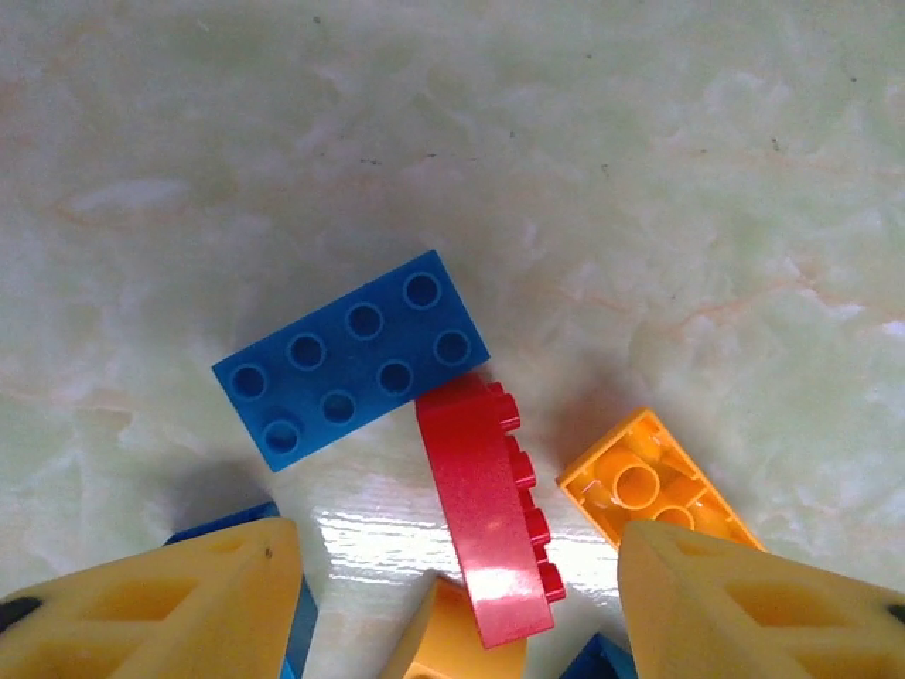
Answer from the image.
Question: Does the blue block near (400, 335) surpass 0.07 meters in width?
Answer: no

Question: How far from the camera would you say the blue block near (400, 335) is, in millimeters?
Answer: 141 millimeters

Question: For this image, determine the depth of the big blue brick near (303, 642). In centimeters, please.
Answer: 15 centimeters

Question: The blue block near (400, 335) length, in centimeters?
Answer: 6 centimeters

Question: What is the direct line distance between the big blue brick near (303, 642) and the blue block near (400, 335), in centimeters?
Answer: 9 centimeters

